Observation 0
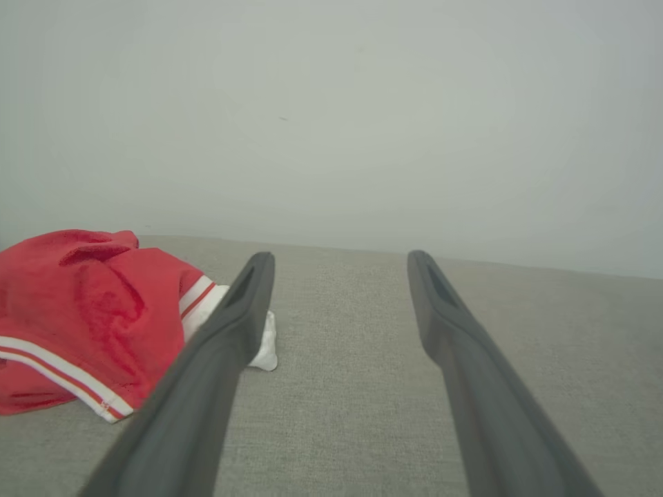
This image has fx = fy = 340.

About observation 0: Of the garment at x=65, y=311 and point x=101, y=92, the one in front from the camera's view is the garment at x=65, y=311.
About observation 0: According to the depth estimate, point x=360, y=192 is 24.9in from the camera.
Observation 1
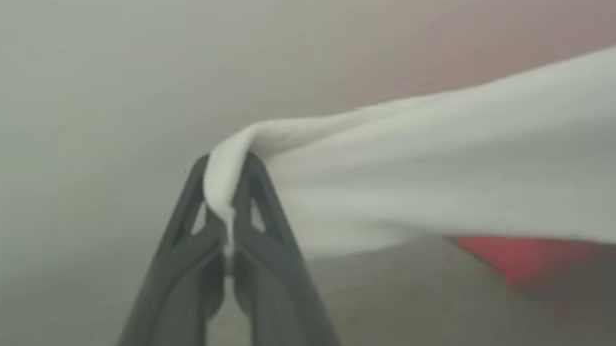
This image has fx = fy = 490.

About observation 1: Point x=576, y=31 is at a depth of 14.7in.
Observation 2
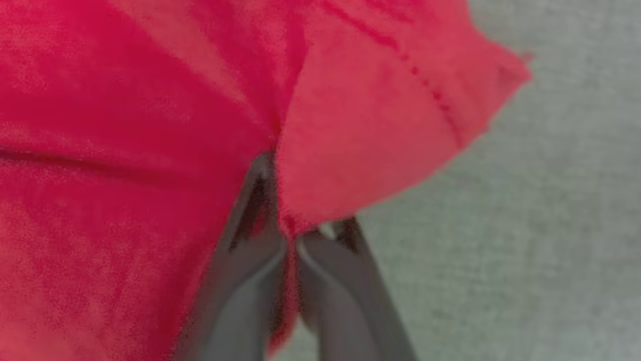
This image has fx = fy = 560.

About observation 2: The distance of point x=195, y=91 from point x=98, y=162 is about 0.9in.
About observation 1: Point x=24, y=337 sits 10.4in from the camera.
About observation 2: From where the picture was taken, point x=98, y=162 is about 4.0in away.
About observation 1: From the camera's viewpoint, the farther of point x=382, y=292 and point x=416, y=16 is point x=416, y=16.
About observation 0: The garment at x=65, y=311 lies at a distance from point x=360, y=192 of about 19.2in.
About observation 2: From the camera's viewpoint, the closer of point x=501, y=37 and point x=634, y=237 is point x=501, y=37.
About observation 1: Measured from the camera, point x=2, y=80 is 13.0in away.
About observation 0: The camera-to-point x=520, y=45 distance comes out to 20.4in.
